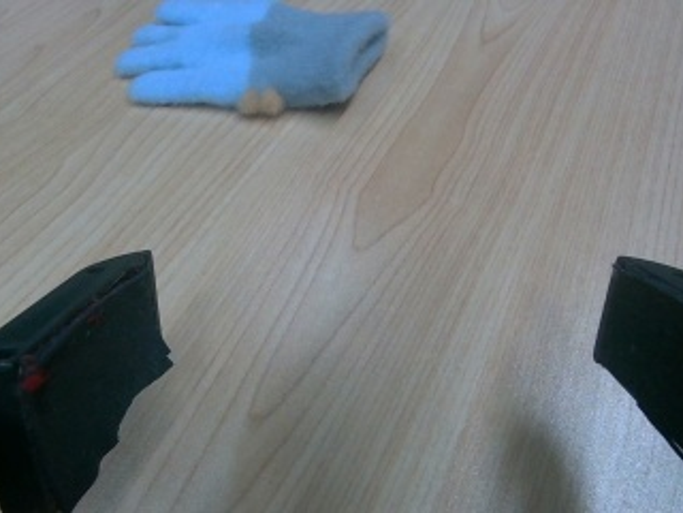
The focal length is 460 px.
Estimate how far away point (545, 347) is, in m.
0.12
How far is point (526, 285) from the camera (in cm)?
13.1
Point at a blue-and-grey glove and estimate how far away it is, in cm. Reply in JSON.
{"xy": [257, 56], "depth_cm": 19.7}
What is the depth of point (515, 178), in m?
0.16
